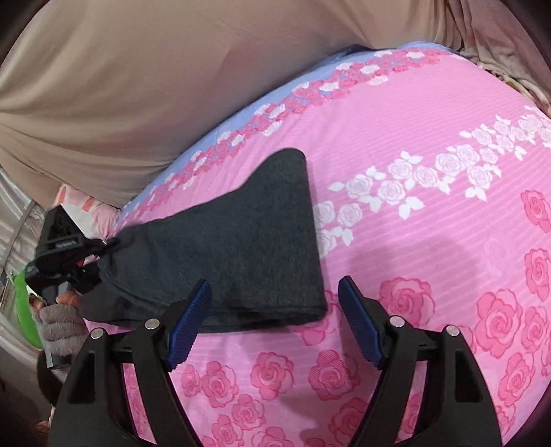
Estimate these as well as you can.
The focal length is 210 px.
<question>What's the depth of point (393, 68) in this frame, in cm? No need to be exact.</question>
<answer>Point (393, 68) sits about 23 cm away.</answer>
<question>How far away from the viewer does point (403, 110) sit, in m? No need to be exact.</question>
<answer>0.18 m.</answer>
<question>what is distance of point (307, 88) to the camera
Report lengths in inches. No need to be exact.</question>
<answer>I'd estimate 13 in.</answer>
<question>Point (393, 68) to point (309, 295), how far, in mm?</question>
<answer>My estimate is 356 mm.</answer>
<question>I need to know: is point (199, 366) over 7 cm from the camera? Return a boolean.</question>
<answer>true</answer>
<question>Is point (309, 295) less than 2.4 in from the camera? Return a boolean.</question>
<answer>false</answer>
